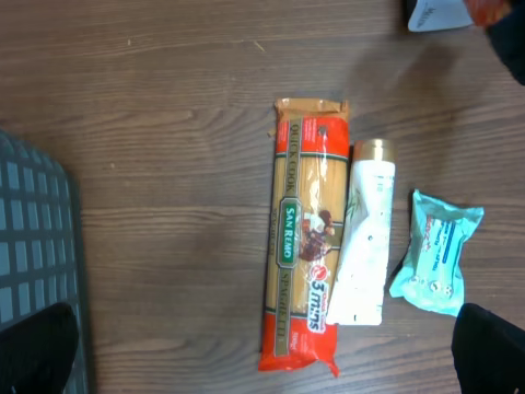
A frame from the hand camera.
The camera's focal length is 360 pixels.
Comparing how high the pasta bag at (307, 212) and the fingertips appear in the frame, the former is higher.
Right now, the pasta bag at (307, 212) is 0.312 m from the gripper tips.
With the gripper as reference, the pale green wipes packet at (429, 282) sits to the right.
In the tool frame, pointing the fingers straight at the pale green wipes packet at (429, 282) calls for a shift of 0.190 m right and 0.187 m down.
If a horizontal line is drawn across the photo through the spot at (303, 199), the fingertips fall below it.
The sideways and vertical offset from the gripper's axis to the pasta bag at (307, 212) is 0.055 m right and 0.120 m down.
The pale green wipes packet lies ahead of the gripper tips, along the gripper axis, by 0.243 m.
